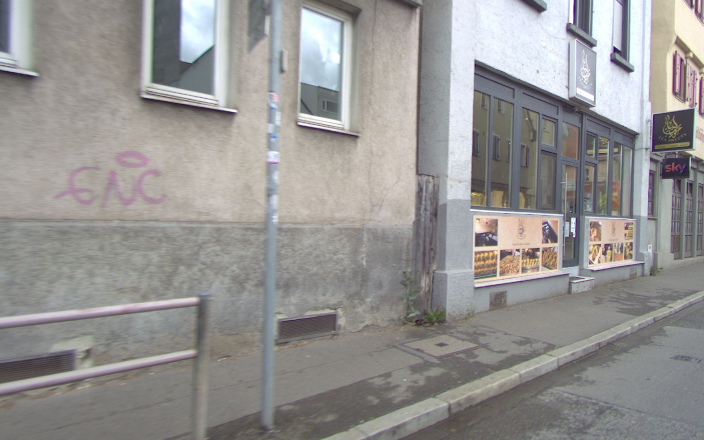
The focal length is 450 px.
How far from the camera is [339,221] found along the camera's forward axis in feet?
16.9

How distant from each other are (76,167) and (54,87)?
0.58 metres

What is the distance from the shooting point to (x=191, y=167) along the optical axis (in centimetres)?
412

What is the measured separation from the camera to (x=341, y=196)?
518 cm

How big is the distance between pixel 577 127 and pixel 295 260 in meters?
8.08

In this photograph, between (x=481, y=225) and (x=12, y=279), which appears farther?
(x=481, y=225)

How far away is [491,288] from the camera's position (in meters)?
6.85

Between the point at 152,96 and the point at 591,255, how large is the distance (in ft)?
29.8

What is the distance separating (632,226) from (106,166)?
11.7 m

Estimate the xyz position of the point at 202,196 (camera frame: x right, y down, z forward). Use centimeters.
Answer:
(-137, -21, 419)

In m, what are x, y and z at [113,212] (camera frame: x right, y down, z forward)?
(-1.93, -0.06, 3.71)

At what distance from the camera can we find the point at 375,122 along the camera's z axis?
5.45 m

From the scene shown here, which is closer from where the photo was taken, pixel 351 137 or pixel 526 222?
pixel 351 137

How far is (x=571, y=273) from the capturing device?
8.64 metres

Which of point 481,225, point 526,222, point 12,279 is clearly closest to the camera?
point 12,279

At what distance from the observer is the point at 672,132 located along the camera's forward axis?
441 inches

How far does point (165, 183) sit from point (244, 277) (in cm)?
112

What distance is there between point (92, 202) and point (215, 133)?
3.85 feet

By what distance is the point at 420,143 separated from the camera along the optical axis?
6718 mm

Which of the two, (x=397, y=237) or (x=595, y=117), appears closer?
(x=397, y=237)

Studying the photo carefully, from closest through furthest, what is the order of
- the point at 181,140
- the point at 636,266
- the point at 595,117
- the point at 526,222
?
the point at 181,140, the point at 526,222, the point at 595,117, the point at 636,266

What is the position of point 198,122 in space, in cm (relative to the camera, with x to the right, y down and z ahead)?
(-138, -85, 412)

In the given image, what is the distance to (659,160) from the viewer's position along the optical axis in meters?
12.6
